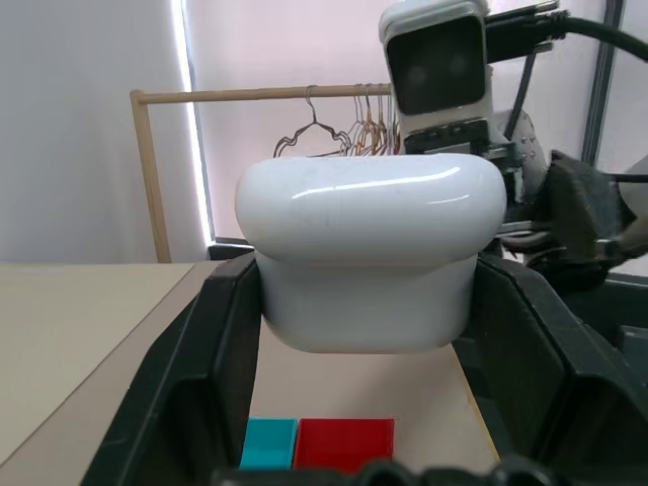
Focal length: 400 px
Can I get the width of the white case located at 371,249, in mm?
The white case located at 371,249: about 49 millimeters.
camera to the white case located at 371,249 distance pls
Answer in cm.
Approximately 7.9 centimeters.
